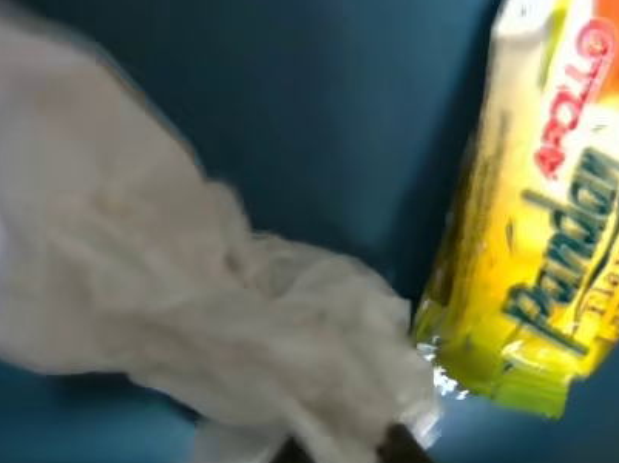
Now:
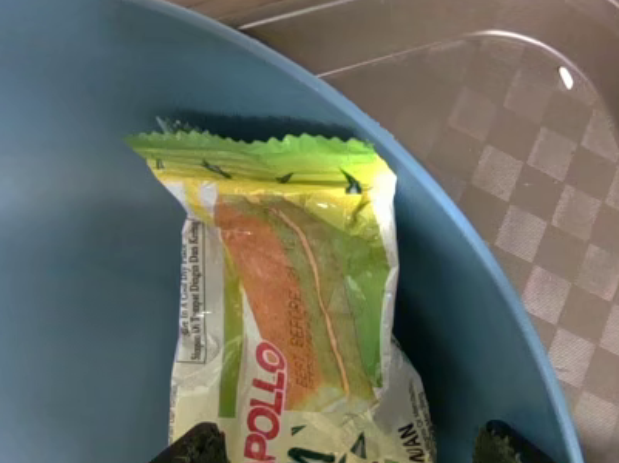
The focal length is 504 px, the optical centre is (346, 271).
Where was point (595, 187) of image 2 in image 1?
out of view
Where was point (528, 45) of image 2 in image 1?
out of view
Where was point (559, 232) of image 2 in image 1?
out of view
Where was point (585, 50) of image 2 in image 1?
out of view
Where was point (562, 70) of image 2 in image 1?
out of view
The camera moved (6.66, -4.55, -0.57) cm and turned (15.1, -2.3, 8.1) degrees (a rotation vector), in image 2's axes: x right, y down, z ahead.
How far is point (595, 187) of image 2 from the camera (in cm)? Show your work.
In image 1: out of view, so can't triangulate
Estimated depth ~ 14.0 cm
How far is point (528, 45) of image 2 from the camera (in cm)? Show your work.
In image 1: out of view, so can't triangulate
Estimated depth ~ 14.4 cm
